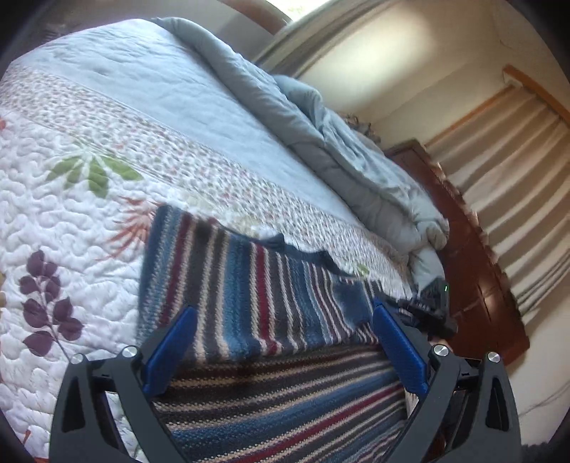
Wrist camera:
Is the spot at (414,97) more than 100 cm from where the picture was taken?
=> yes
Please give distance of the spot at (241,351) from the spot at (227,424). Give it in cm.
=> about 7.7 cm
The spot at (319,356) is it farther from camera than the spot at (218,129)?
=> no
What's the distance to the spot at (227,424) from the camera position in cm?
=> about 14.2 cm
